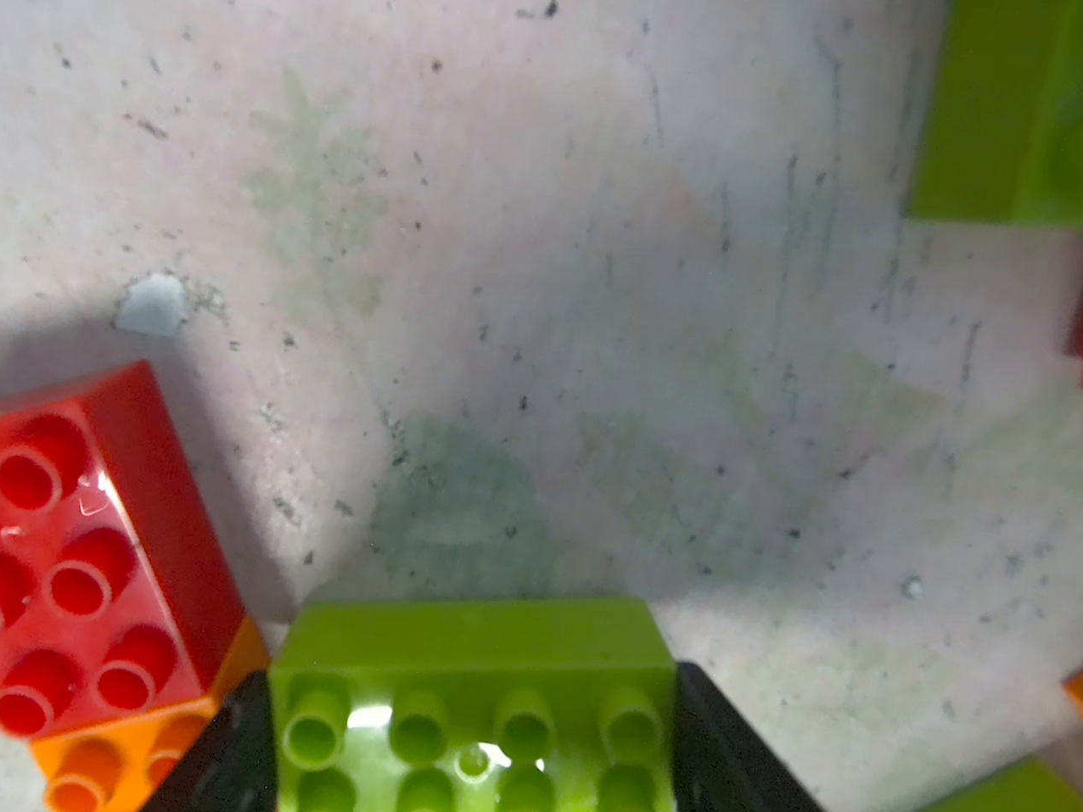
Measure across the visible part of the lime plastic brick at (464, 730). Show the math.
Actual span ≈ 5.6 cm
Edges: (277, 735), (671, 725)
Apparent span = √((671 − 277)² + (735 − 725)²) = 394 px
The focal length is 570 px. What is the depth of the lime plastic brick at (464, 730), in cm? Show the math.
Depth = focal length × actual span ÷ apparent span = 570 × 5.6 ÷ 394 = 8.1 cm
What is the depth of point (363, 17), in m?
0.085
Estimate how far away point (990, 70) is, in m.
0.079
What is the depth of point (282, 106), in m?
0.087
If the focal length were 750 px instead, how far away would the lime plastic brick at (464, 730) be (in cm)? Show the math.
Depth = focal length × actual span ÷ apparent span = 750 × 5.6 ÷ 394 = 10.7 cm
